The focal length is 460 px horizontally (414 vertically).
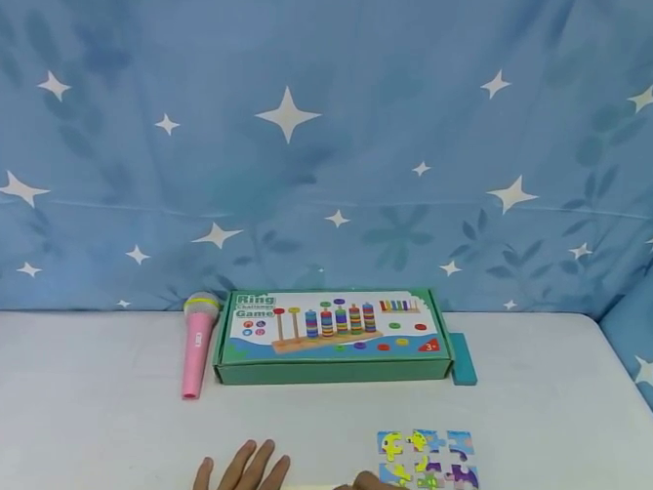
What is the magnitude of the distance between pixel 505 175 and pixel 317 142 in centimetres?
23.5

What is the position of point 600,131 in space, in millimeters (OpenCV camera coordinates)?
(302, -139, 504)

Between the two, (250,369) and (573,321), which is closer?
(250,369)

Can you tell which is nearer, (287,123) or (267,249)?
(287,123)

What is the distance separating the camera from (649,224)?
1.935 feet

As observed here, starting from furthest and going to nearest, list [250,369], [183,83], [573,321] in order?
[573,321] > [250,369] > [183,83]

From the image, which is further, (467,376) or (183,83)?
(467,376)

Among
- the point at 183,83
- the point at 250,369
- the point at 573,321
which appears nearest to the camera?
the point at 183,83

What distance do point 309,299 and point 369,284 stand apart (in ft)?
0.311

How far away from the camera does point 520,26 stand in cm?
43.2

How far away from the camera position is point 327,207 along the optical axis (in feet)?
1.933

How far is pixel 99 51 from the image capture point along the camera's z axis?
44.4 cm

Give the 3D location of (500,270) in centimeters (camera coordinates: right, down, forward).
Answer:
(26.0, 4.2, 67.6)

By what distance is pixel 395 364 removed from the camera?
607 millimetres

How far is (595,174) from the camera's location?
548mm

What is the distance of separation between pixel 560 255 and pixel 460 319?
18.3 centimetres

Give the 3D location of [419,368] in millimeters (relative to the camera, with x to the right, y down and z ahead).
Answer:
(125, 185, 608)

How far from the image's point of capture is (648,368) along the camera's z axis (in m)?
0.612

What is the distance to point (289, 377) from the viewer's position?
596 mm

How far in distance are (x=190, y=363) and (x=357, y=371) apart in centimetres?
22.4

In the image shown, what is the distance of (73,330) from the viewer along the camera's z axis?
0.686 metres

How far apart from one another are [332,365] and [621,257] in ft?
1.444

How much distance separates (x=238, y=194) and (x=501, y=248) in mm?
371
